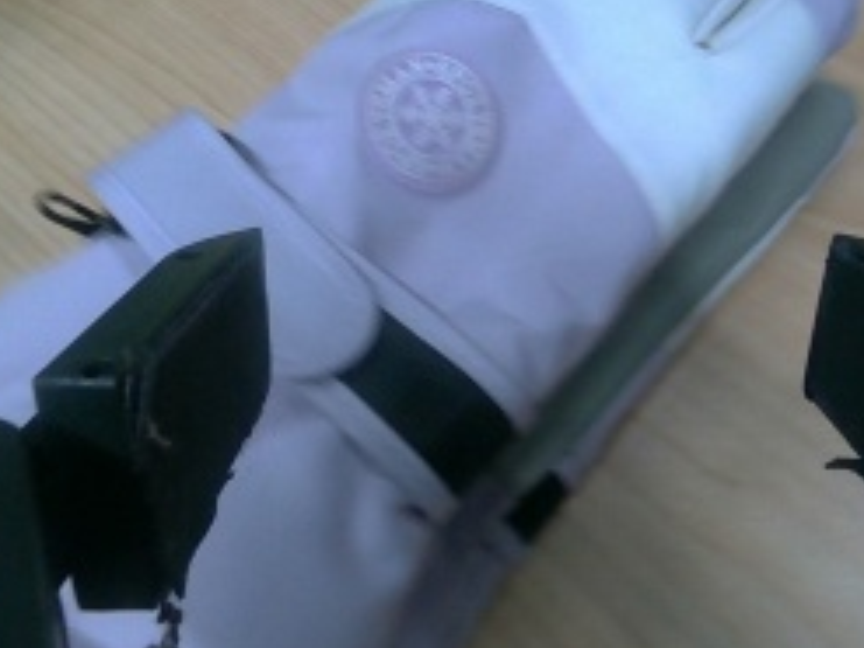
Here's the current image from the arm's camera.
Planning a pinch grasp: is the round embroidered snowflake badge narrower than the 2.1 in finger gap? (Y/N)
Y
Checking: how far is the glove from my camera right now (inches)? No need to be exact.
6 in
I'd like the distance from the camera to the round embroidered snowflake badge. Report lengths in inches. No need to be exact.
6 in
